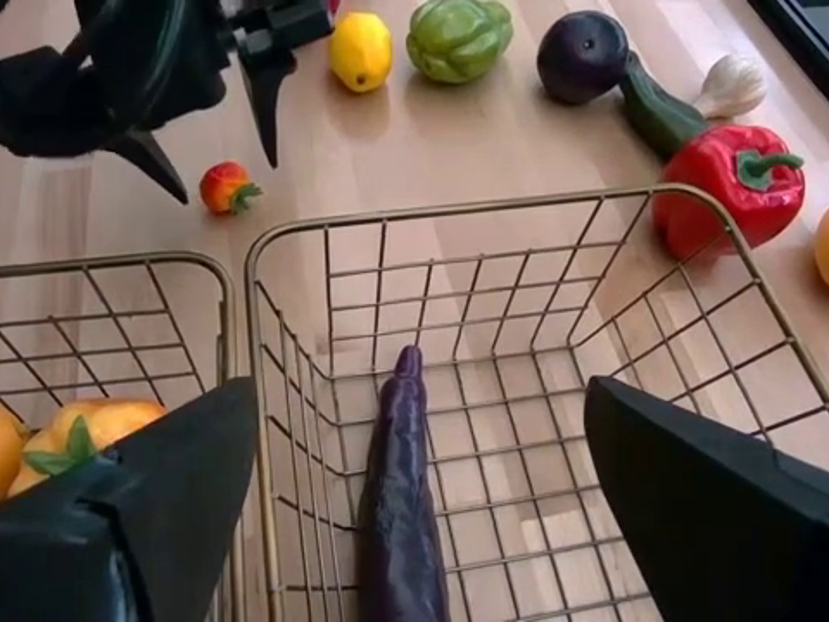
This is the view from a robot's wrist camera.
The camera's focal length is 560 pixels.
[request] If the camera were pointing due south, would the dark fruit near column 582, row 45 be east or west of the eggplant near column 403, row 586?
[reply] west
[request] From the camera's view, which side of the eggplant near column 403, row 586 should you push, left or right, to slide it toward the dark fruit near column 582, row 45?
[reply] left
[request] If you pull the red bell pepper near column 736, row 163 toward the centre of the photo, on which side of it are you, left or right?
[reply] left
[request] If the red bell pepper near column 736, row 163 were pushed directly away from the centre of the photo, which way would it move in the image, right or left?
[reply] right
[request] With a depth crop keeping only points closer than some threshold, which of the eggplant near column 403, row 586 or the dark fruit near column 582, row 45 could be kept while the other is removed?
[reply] the eggplant
